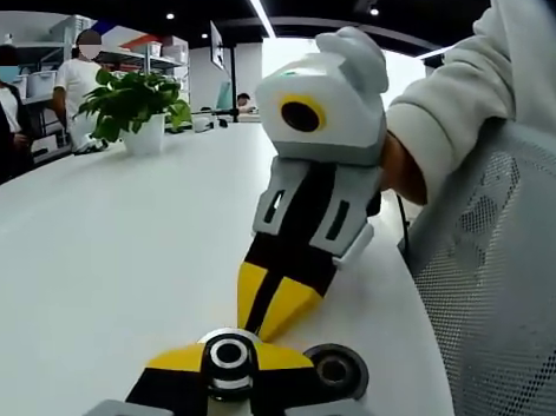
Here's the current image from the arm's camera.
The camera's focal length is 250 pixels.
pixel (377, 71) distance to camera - 122 mm.
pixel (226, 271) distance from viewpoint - 207 mm.
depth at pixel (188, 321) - 152 mm.
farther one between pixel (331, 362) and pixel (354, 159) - Pixel (354, 159).
